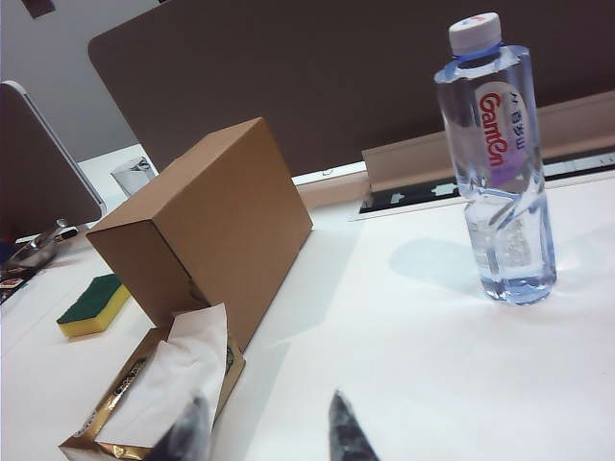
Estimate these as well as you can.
**Question:** If the gripper were to line up with the brown cardboard box near column 214, row 232, would it shift left or right? Format: JSON
**Answer:** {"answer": "left"}

**Question:** If the gripper moves 50 centimetres in the direction it points, is it still short of the brown cardboard box near column 214, row 232, or not? Format: JSON
**Answer:** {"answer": false}

